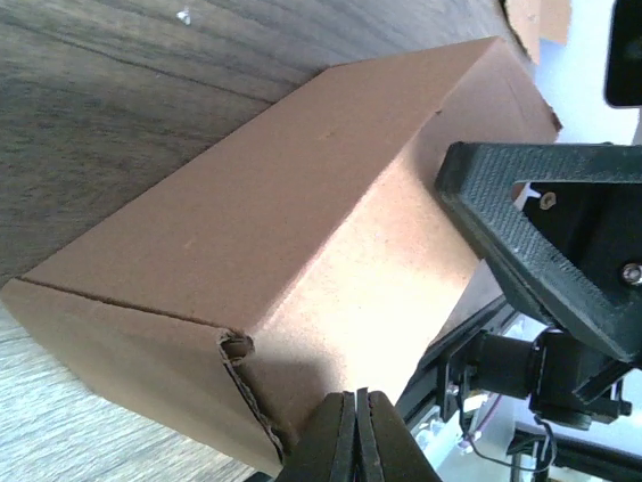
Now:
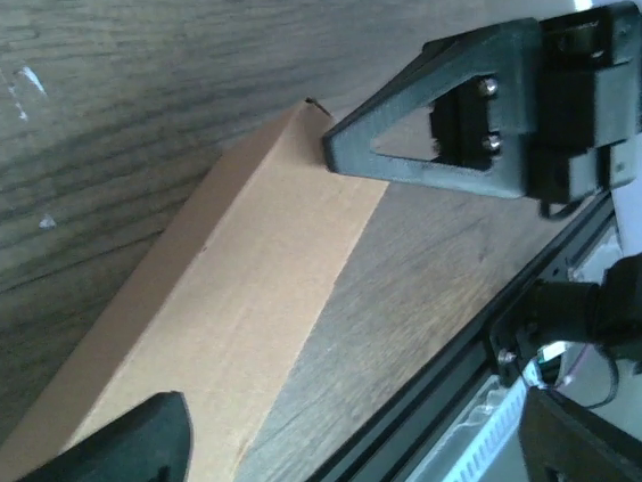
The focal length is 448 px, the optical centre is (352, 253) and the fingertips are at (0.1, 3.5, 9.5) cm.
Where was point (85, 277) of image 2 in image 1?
[193, 100]
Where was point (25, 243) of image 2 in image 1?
[156, 22]
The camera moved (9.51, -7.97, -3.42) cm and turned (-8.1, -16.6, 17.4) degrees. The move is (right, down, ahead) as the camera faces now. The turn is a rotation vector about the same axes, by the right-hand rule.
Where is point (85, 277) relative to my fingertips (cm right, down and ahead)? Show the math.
Match in image 1: (193, 100)
Lens distortion: small
With the camera's turn undone = (193, 100) rotated by (8.1, 16.6, -17.4) degrees = (277, 76)
Disparity in y = 76 − 277 = -201 px
Pixels from centre = 76 − 253 = -177 px
Depth = (focal length × move down − pixels from centre × move ahead) ÷ disparity = (448 × (-7.97) − (-177) × (-3.42)) ÷ (-201) = (-3570.56 − 605.34) ÷ (-201) = -4175.9 ÷ (-201) = 20.8 cm
Right of the camera ≈ -12.6 cm
Down from the camera ≈ 1.1 cm
From the fingertips = (right, down, depth) − fingertips = (-12.6, 1.1, 20.8) − (0.1, 3.5, 9.5) = (-12.7, -2.4, 11.3) cm
If I closed now, would that point be between the fingertips? no
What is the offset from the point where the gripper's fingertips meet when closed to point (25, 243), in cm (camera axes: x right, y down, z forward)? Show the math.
Match in image 1: (156, 22)
Lens distortion: small
With the camera's turn undone = (156, 22) rotated by (8.1, 16.6, -17.4) degrees = (221, 15)
Disparity in y = 15 − 243 = -228 px
Pixels from centre = 15 − 253 = -238 px
Depth = (focal length × move down − pixels from centre × move ahead) ÷ disparity = (448 × (-7.97) − (-238) × (-3.42)) ÷ (-228) = (-3570.56 − 813.96) ÷ (-228) = -4384.52 ÷ (-228) = 19.2 cm
Right of the camera ≈ -14.3 cm
Down from the camera ≈ -0.4 cm
From the fingertips = (right, down, depth) − fingertips = (-14.3, -0.4, 19.2) − (0.1, 3.5, 9.5) = (-14.4, -3.9, 9.7) cm
If I closed now, would that point be between the fingertips? no
